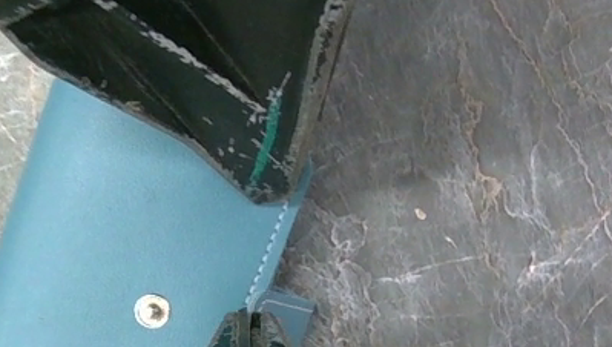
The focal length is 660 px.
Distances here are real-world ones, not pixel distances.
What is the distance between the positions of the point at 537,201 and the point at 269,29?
116mm

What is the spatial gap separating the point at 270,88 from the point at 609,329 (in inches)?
5.42

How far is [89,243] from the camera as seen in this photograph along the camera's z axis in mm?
165

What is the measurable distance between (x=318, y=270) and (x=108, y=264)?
65mm

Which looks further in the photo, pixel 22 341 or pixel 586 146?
pixel 586 146

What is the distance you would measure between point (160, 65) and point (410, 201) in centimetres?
9.5

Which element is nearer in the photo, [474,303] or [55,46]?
[55,46]

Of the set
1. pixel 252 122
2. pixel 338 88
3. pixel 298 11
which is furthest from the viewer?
pixel 338 88

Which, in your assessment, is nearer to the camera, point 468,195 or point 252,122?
point 252,122

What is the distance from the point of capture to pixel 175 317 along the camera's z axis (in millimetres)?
165

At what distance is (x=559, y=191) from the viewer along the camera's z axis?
204mm

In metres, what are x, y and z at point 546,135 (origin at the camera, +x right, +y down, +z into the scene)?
(0.071, -0.011, 0.204)

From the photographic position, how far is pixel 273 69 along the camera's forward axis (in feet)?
0.430

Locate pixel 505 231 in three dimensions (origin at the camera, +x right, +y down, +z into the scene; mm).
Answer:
(60, 18, 203)

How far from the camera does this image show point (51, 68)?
12.4 cm

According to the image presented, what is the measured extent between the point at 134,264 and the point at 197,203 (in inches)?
0.88

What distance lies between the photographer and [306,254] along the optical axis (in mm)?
199

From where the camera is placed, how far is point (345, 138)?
200mm

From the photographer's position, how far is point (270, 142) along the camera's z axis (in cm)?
14.8

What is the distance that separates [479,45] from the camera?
0.203 m

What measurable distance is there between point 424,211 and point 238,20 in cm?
10.0

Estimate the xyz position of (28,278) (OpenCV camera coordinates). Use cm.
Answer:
(-7.1, 2.7, 16.3)

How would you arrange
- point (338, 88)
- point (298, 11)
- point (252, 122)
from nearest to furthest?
point (298, 11) < point (252, 122) < point (338, 88)
